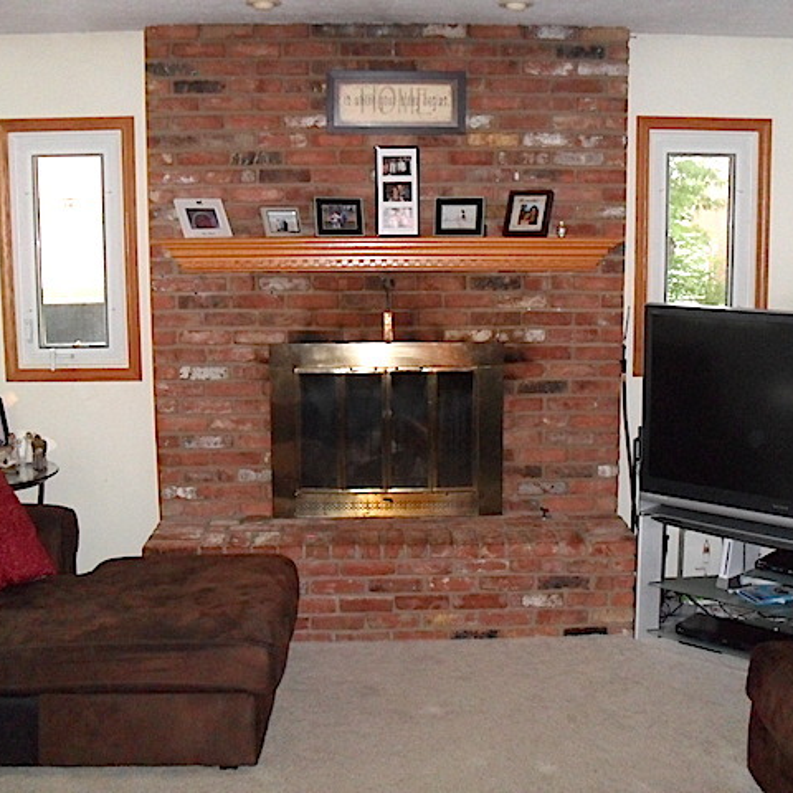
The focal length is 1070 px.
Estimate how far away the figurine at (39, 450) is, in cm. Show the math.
Edge pixels: (37, 433), (37, 472)
Physical size ~ 15.2 cm
Apparent size = 472 - 433 = 39 px
Distance = focal length * physical size / apparent size = 1070 * 15.2 / 39 = 417.0 cm
